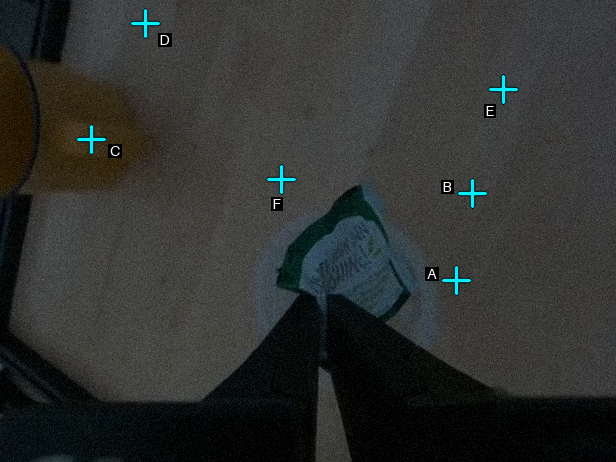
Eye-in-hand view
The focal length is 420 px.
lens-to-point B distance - 25.7cm
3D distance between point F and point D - 17.5cm
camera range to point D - 32.8cm
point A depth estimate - 26.5cm
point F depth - 29.9cm
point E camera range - 24.7cm
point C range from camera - 26.6cm
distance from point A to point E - 11.6cm
